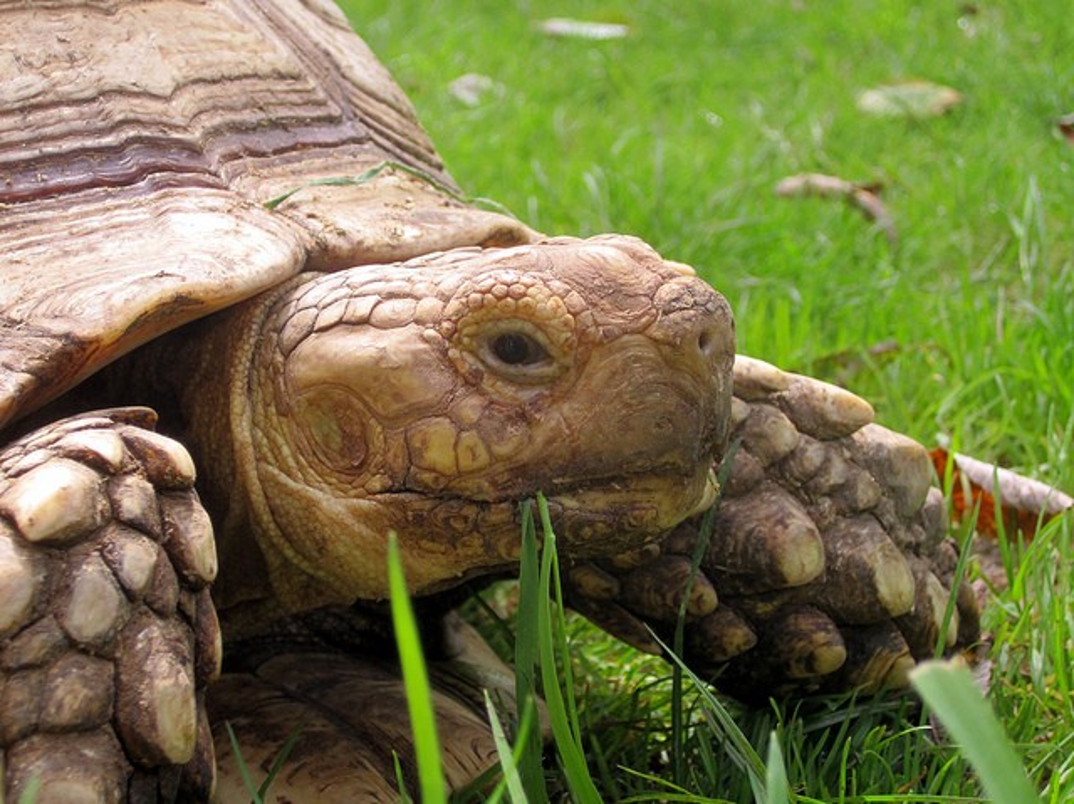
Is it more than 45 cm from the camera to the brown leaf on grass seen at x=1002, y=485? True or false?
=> true
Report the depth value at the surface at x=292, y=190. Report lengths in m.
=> 0.475 m
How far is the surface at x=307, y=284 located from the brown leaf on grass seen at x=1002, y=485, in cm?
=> 21.0 cm
